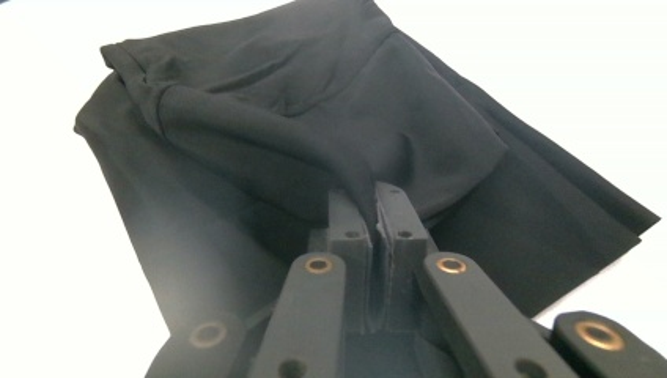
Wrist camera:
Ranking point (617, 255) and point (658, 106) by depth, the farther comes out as point (658, 106).
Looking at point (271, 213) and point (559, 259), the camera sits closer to point (559, 259).
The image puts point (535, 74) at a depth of 216mm.
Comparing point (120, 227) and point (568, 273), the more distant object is point (120, 227).
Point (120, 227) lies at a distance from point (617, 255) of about 220mm.
